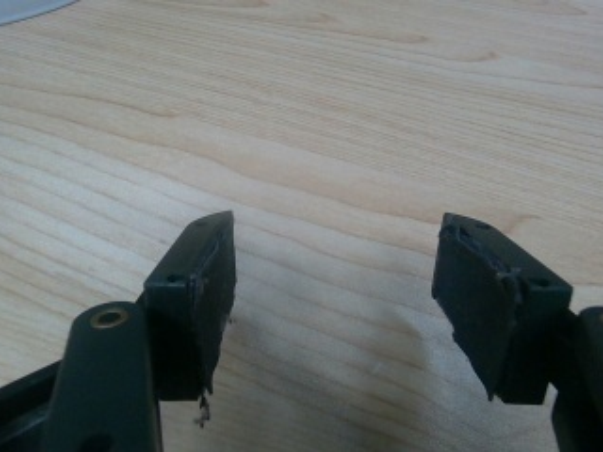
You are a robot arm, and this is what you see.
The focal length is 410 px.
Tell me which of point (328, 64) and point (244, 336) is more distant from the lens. Point (328, 64).
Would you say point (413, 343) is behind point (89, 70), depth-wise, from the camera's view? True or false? False.
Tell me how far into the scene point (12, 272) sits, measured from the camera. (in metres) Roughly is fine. Roughly 0.12 m.
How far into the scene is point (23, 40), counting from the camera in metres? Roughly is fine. Roughly 0.18 m.
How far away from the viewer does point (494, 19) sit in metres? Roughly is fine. Roughly 0.21 m.
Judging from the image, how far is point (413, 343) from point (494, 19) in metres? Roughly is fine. Roughly 0.18 m.
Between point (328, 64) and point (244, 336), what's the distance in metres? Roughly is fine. Roughly 0.13 m.
